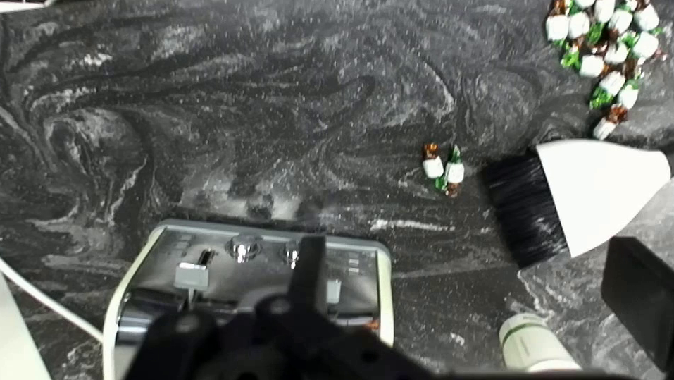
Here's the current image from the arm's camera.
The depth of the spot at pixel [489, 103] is 21.6 inches.
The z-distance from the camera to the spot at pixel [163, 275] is 19.2 inches.
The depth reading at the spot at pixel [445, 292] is 25.3 inches.
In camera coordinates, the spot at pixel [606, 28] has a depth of 20.7 inches.
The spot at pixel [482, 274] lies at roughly 24.9 inches from the camera.
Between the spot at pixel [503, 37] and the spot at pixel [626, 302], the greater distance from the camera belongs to the spot at pixel [503, 37].
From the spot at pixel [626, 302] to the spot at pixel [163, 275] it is 16.8 inches.
